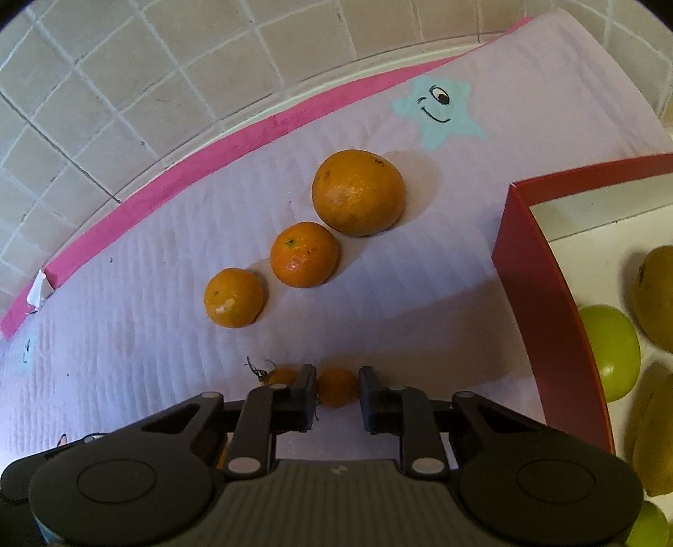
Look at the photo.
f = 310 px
> Putting the orange at (x=358, y=192) and the green apple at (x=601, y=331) in a lunchbox without changing their sideways order in the image, on which side does the green apple end up: left or right?
right
> Which half of the picture (right or left) would you mask so that the green apple disappears?
right
> When a scanner sweeps this picture from top to bottom, does it reach the orange at (x=358, y=192) earlier than the green apple?
yes
> In a depth map where nearer surfaces are rendered brighter, which of the orange at (x=358, y=192) or the green apple would appear darker?
the orange
> Subtracting the camera distance of the orange at (x=358, y=192) from that of the green apple, is the result negative or positive?
negative
